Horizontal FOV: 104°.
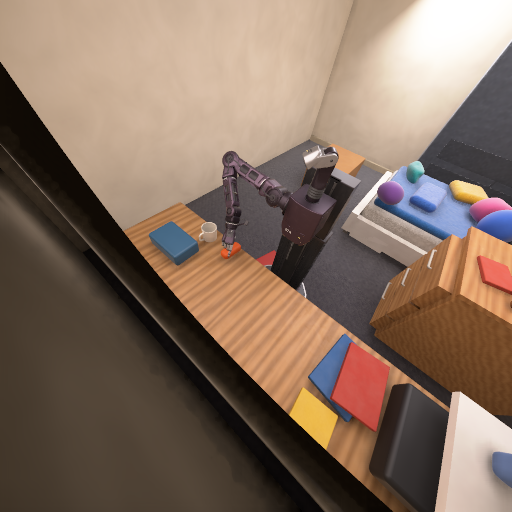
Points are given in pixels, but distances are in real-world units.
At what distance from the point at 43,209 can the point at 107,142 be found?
2.325ft

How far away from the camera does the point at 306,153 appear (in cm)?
71.7

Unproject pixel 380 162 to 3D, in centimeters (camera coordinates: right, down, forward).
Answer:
(222.6, -167.2, 354.9)

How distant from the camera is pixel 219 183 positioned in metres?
2.765

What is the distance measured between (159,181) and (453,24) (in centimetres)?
382.9

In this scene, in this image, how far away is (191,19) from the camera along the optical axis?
147.1cm

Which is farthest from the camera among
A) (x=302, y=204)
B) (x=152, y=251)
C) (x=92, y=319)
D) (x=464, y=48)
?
(x=464, y=48)

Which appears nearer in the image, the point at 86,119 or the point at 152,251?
the point at 152,251

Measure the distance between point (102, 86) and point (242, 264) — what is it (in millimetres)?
1512

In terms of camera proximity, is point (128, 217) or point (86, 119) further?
point (128, 217)

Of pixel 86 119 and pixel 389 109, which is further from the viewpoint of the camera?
pixel 389 109

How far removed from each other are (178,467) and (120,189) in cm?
210.6

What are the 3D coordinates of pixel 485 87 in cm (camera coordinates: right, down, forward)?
(232.8, -171.0, 201.4)

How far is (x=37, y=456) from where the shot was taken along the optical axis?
101mm

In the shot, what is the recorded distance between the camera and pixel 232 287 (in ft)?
3.496

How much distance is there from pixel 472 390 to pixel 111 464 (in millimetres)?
2233

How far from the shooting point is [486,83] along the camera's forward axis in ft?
6.553

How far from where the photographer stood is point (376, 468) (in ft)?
2.193

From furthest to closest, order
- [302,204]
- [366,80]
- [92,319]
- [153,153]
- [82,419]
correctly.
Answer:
[366,80] > [153,153] > [302,204] > [92,319] > [82,419]

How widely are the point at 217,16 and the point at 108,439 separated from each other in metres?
2.514

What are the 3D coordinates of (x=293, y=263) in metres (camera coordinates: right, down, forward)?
(0.265, 0.053, 1.405)

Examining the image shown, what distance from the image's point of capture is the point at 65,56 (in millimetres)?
1131

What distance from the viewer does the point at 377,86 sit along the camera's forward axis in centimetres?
301.9
